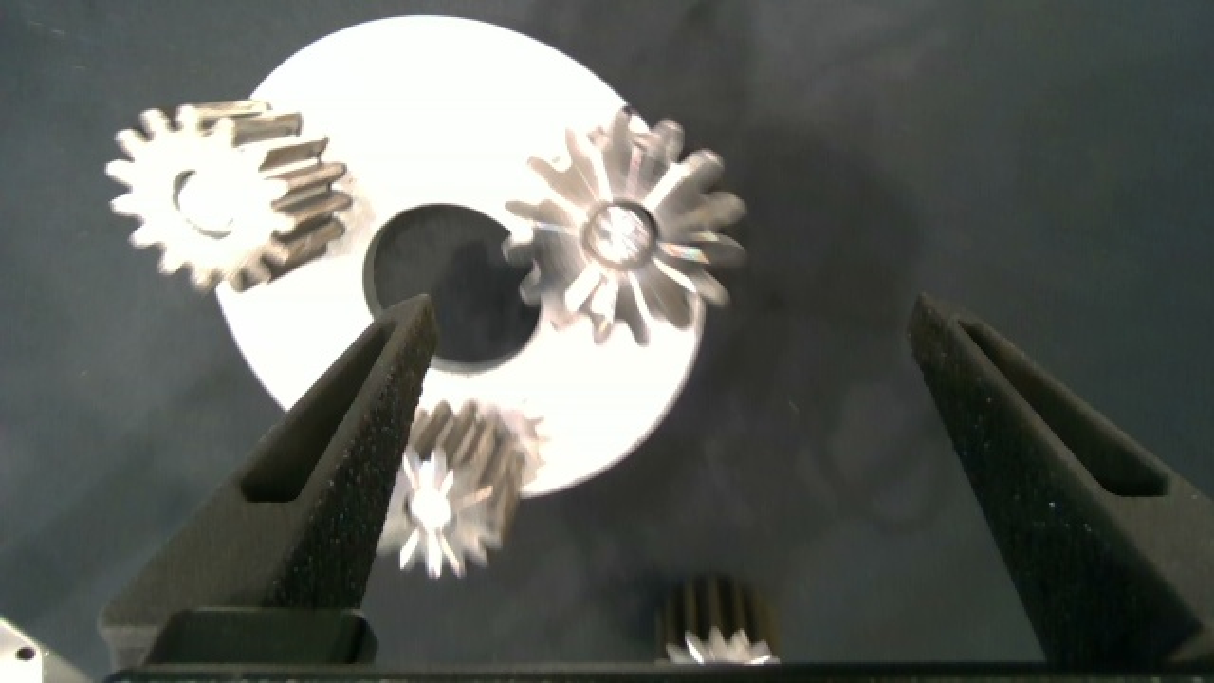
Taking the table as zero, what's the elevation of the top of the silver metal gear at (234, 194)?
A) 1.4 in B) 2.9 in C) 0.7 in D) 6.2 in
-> A
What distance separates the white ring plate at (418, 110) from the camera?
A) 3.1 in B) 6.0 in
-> B
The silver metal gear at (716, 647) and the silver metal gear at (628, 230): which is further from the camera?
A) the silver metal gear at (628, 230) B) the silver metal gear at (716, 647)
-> B
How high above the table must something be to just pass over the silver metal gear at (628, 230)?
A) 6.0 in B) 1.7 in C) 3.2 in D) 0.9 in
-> B
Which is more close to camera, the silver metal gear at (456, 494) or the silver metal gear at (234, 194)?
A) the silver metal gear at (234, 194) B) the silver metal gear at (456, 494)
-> A
